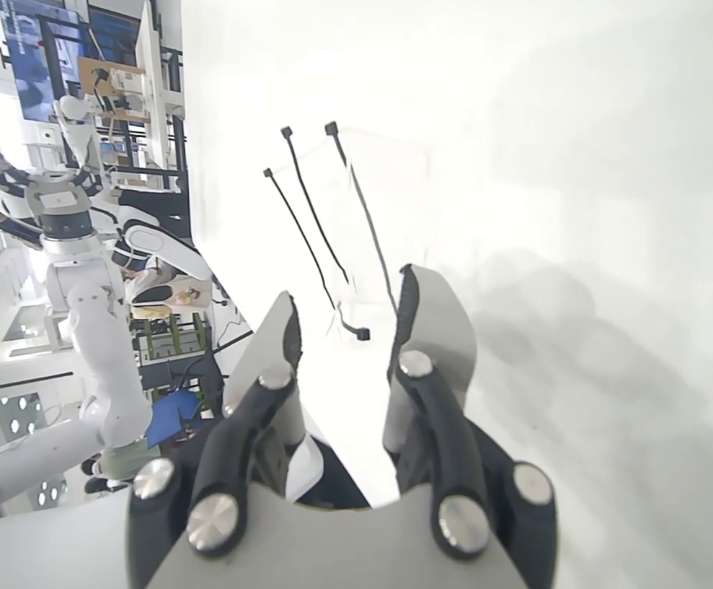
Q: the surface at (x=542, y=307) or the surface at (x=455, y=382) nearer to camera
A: The surface at (x=455, y=382)
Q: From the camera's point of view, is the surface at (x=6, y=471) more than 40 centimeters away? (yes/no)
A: Yes
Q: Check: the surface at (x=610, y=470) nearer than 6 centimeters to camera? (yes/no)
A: No
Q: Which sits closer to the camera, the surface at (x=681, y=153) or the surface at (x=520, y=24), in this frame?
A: The surface at (x=681, y=153)
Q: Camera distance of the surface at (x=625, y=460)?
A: 9.6 centimeters
